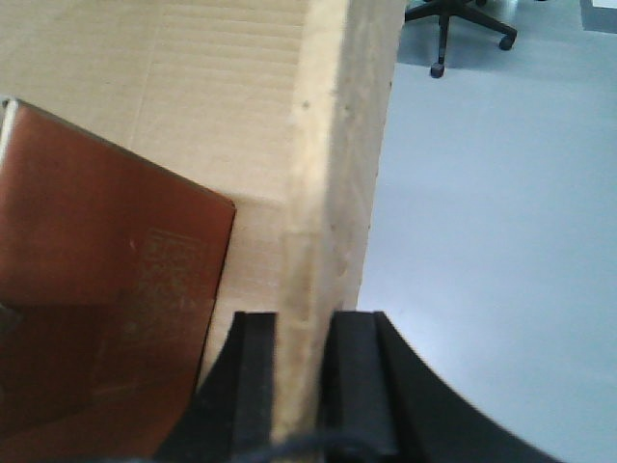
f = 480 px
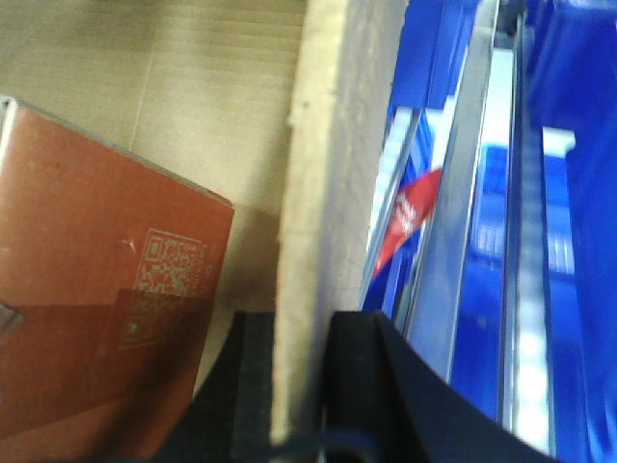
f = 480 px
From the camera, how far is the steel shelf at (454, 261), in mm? 414 millimetres
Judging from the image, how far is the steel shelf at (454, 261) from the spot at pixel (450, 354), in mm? 90 millimetres
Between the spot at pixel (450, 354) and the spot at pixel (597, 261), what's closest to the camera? the spot at pixel (450, 354)
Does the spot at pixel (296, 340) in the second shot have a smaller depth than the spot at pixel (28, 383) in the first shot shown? yes
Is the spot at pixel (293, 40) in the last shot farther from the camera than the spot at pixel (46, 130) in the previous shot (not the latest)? yes
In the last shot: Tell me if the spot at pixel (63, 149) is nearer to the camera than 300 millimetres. yes
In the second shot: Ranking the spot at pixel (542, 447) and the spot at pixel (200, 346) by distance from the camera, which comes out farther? the spot at pixel (542, 447)
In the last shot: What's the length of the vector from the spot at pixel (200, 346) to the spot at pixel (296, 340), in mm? 172 millimetres
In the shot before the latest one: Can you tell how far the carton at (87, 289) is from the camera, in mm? 175 millimetres
